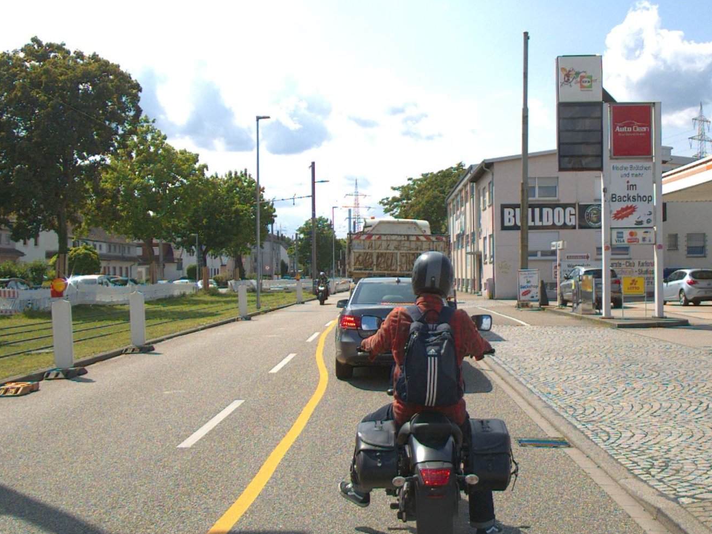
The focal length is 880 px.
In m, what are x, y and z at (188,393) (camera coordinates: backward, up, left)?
(-11.88, -1.60, 2.22)

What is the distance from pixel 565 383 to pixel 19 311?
28929 mm

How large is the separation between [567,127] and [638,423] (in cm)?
1780

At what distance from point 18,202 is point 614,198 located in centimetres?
2930

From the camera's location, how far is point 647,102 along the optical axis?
82.5 ft

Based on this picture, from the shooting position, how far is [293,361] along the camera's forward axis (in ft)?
51.3

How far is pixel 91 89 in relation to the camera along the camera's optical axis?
40529 mm

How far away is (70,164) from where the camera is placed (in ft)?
141

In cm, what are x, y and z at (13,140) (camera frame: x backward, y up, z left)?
(-3962, 524, 1490)

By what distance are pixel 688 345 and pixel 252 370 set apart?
8643 mm

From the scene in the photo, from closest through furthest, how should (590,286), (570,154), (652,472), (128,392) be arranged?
(652,472) < (128,392) < (570,154) < (590,286)

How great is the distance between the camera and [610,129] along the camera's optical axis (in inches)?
993

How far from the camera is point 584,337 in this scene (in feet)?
64.3

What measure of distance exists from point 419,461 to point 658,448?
152 inches

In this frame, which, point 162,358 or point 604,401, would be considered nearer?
point 604,401

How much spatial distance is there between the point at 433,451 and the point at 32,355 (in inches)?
609

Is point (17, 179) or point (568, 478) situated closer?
point (568, 478)

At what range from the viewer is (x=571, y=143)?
25.2 m

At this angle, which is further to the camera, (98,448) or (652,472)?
(98,448)

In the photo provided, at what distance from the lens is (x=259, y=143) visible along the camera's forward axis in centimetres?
4205

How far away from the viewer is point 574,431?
8.53 metres

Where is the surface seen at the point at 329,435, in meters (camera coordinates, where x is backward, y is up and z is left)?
(-8.66, -1.57, 0.26)

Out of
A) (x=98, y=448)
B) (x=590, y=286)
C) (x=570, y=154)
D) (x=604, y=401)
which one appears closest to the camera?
(x=98, y=448)
